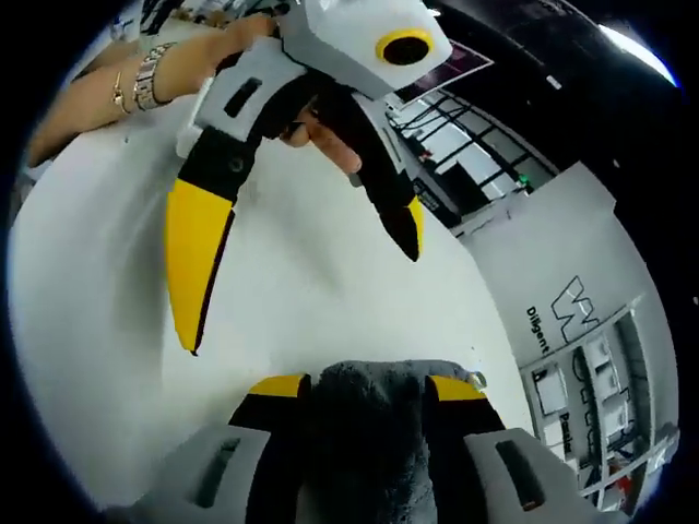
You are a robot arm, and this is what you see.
depth at the spot at pixel <415, 179>:
202 cm.
measured depth of the spot at pixel <508, 155>:
301 cm.
distance between the spot at pixel <477, 182> and the spot at pixel <415, 179>:
209 cm.
dist the spot at pixel <310, 368> to the spot at pixel <451, 262>:
52 cm.
camera proximity the spot at pixel <451, 262> vs the spot at pixel <310, 368>:
The spot at pixel <310, 368>.
